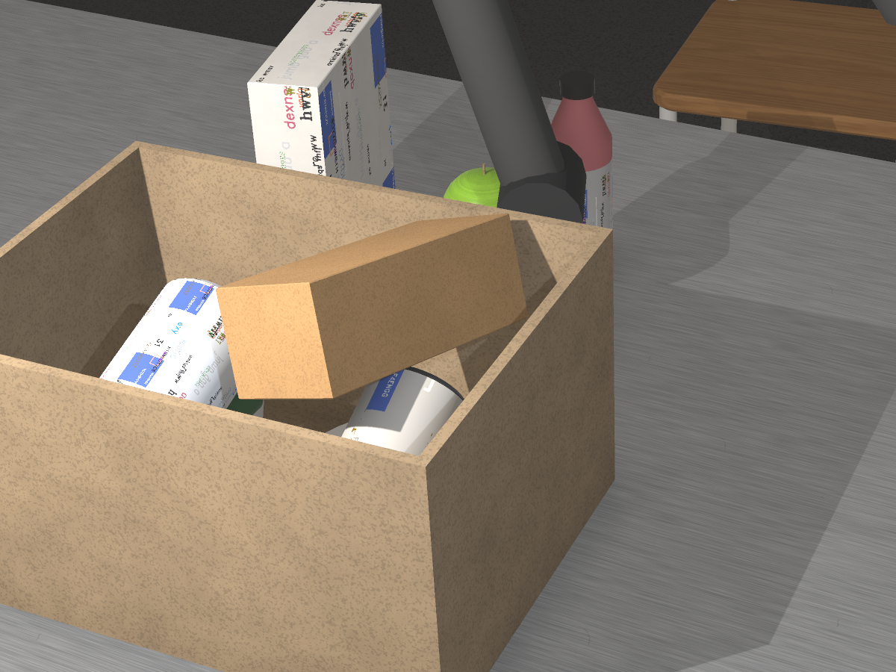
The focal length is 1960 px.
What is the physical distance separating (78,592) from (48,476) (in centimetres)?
9.9

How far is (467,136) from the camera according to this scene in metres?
1.995

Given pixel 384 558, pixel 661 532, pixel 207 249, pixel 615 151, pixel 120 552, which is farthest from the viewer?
pixel 615 151

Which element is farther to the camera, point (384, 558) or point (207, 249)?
point (207, 249)

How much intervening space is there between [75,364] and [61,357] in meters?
0.020

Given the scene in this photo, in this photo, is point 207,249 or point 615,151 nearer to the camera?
point 207,249

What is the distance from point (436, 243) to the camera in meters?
1.325

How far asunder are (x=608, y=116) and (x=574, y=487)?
0.692 m

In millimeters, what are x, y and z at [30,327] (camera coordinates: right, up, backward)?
(-307, 6, -1443)

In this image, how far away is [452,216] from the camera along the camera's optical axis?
4.681 feet

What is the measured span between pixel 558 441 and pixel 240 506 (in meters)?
0.243

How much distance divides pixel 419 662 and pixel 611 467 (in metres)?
0.296

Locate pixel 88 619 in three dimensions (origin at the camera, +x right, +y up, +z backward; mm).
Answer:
(-252, -199, -1378)

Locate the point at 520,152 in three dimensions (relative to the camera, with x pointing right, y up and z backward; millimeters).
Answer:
(59, 148, -1581)

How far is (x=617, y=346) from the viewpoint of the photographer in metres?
1.654

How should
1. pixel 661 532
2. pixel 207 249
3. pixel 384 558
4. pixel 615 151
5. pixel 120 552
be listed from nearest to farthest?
pixel 384 558
pixel 120 552
pixel 661 532
pixel 207 249
pixel 615 151

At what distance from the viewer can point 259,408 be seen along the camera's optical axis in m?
1.494

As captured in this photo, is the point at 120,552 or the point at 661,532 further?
the point at 661,532

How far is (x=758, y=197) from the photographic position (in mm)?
1857

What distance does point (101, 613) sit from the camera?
1.367m

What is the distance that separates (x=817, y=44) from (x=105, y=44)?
4.657 ft

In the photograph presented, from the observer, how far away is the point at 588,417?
4.637 feet

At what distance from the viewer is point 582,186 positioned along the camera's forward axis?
1626 millimetres
